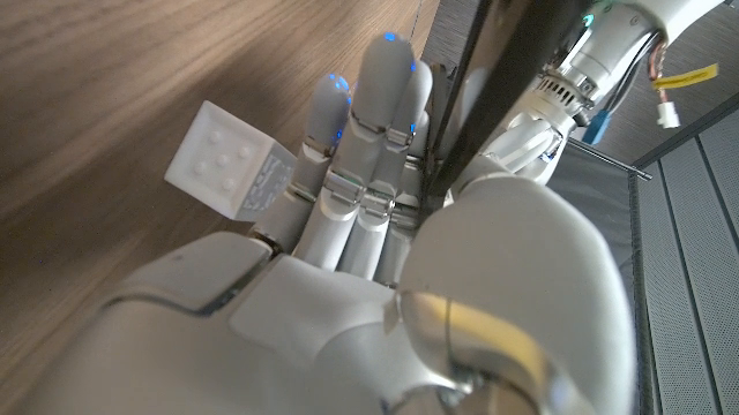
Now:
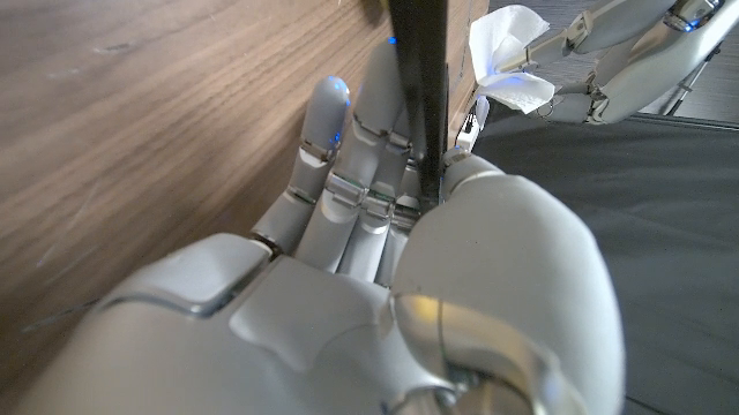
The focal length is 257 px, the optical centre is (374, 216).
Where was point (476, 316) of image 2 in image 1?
moved
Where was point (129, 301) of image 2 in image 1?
on the gripper
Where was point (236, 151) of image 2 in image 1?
[81, 105]
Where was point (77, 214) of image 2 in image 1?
out of view
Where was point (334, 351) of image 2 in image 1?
moved
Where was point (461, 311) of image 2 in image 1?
moved
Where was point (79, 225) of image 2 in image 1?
out of view
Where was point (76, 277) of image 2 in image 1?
out of view
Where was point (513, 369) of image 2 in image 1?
on the gripper
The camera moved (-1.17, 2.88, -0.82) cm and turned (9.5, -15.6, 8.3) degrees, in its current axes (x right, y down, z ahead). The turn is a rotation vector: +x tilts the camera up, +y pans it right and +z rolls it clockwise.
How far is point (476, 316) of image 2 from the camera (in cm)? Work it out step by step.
Match in image 1: it moved, so can't triangulate
Estimated depth ~ 5.3 cm
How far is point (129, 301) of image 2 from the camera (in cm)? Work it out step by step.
Match in image 1: it moves with the camera, so can't triangulate
Estimated depth ~ 5.5 cm
